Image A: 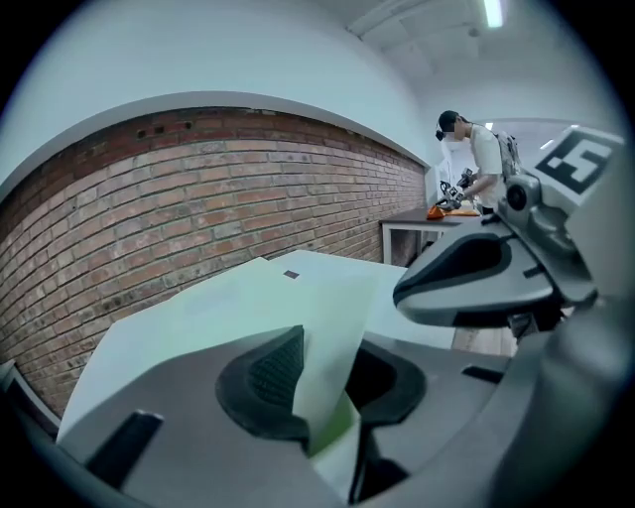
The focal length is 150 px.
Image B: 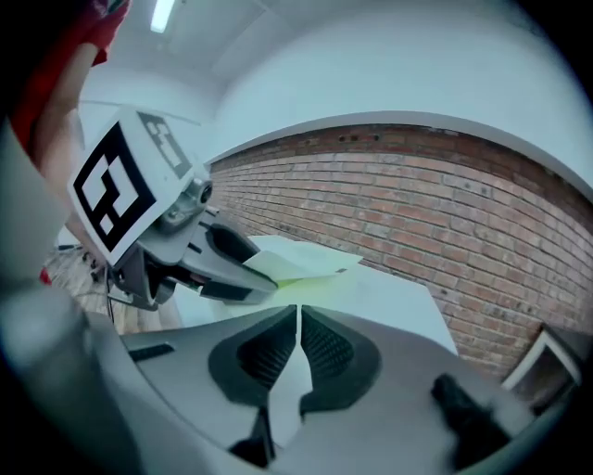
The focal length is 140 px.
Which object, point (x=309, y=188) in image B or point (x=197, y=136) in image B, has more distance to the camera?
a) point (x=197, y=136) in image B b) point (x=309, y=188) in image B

a) point (x=197, y=136) in image B

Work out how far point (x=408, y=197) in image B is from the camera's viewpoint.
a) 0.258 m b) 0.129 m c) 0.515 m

c) 0.515 m

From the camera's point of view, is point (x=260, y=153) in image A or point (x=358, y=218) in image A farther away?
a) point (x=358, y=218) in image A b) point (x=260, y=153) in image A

a) point (x=358, y=218) in image A

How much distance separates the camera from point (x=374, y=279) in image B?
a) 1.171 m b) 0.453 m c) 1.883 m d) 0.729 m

b) 0.453 m

